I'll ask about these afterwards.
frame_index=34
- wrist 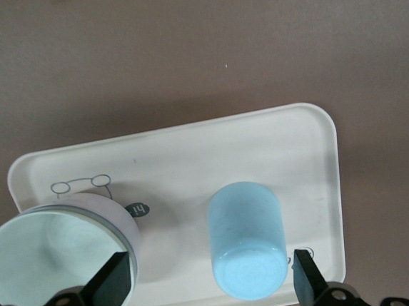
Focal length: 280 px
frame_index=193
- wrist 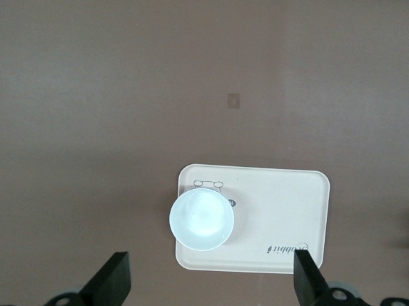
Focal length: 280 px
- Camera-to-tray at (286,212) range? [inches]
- Approximately 22.5 inches
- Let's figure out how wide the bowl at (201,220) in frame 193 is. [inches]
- Approximately 4.7 inches
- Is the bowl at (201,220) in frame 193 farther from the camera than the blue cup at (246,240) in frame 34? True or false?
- True
